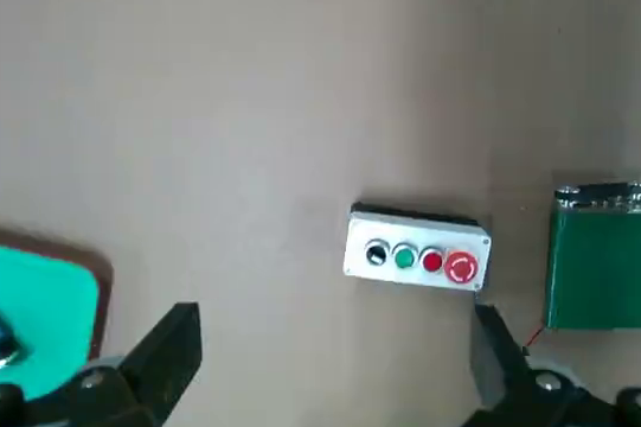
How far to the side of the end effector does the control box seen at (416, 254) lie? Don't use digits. Right six centimetres.
